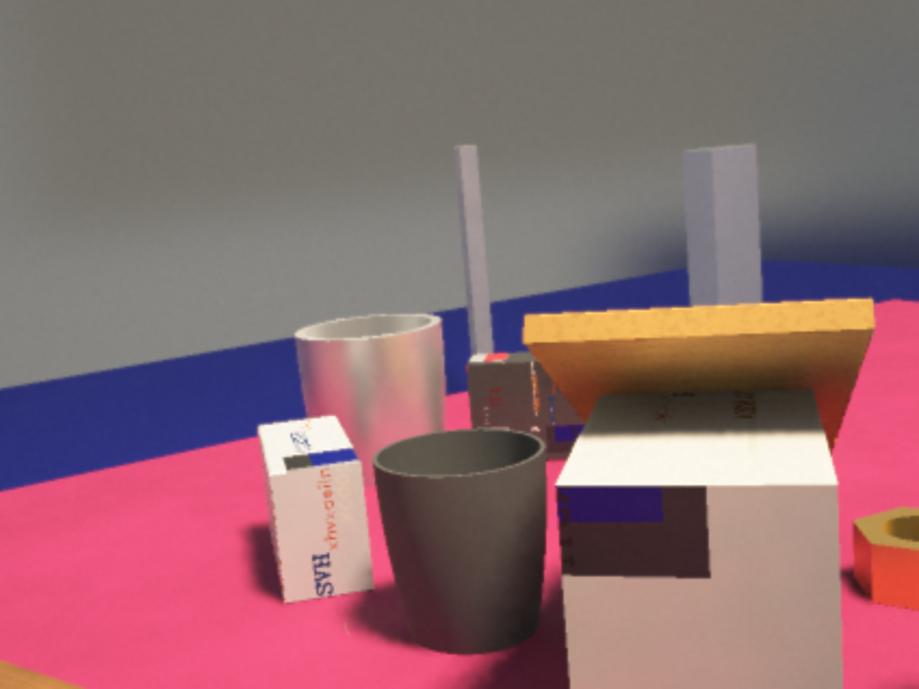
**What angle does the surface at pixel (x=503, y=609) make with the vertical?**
9°

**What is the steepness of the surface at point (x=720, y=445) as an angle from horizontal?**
0°

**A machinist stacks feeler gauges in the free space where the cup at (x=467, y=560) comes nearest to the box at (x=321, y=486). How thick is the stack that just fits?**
2.3cm

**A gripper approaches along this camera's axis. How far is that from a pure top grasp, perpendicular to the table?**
80°

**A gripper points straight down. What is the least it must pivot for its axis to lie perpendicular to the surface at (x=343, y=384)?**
88°

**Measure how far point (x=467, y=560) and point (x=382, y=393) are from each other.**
19.1cm

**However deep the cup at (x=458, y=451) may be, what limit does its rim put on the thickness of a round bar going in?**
5.3cm

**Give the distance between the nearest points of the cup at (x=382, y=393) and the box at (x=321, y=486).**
5.0cm

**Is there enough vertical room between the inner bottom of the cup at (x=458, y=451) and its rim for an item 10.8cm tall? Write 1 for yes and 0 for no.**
0

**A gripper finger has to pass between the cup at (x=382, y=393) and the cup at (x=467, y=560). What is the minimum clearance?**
13.6cm

